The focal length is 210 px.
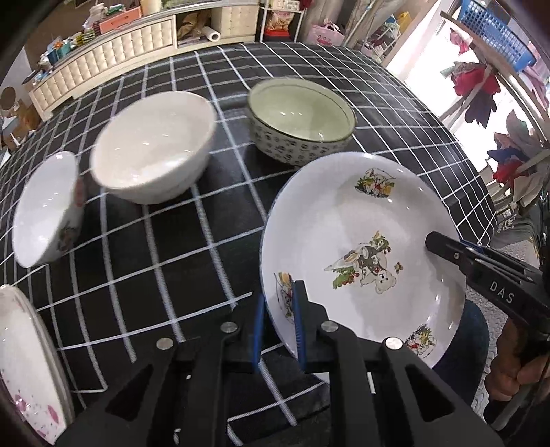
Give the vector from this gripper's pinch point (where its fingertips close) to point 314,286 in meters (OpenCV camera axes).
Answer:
(0.024, 0.002, 0.004)

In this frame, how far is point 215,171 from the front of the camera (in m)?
0.192

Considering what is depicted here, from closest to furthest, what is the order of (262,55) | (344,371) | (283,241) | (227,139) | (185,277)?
1. (344,371)
2. (283,241)
3. (185,277)
4. (227,139)
5. (262,55)

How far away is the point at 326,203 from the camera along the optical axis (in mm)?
154

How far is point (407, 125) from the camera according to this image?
11.51 inches

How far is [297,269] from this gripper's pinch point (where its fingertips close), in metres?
0.016

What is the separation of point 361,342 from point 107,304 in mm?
191

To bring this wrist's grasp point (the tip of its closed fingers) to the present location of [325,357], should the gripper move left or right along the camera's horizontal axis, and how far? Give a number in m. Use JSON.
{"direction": "right", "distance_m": 0.018}

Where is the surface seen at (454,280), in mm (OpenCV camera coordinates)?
(157, 44, 134)

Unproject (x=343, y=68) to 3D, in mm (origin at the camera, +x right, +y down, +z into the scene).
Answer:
(141, -346, 336)

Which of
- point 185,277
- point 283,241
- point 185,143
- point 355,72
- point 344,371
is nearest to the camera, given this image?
point 344,371

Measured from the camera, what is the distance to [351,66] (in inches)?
13.74

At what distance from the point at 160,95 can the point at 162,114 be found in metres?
0.020

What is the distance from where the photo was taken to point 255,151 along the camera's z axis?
208 mm

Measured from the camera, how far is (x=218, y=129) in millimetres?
212

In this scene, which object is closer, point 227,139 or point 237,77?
point 227,139

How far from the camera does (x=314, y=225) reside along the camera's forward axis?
0.487ft

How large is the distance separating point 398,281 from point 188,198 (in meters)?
0.195

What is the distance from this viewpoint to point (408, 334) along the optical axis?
0.129m

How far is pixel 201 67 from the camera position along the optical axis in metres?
0.263

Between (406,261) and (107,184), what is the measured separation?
0.242m

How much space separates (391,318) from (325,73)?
400 millimetres

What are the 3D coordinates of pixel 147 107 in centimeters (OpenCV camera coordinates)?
(-12.4, -11.7, 14.7)

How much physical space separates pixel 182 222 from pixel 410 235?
0.663ft

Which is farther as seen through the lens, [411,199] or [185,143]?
[185,143]

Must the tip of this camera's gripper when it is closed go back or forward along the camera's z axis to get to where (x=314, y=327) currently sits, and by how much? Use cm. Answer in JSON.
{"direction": "back", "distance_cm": 5.1}

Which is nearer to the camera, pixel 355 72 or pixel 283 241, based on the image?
pixel 283 241
